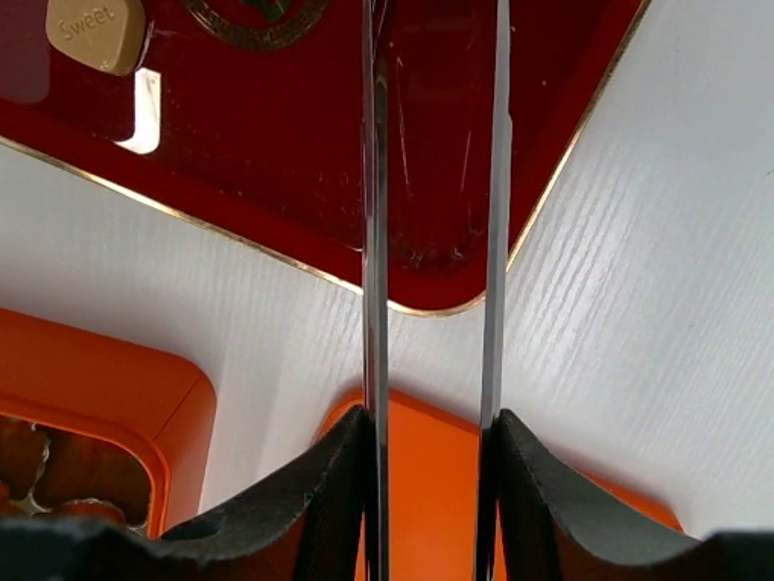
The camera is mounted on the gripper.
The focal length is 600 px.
Question: If the gripper slid straight sideways into the tan square, which side of the tan square, as the camera sees it, would not take the hit, left or right?
Answer: left

Question: Suppose the image is cut down the middle and the two halves trade places. Would the tan square then sit in the left-hand half?
Answer: no

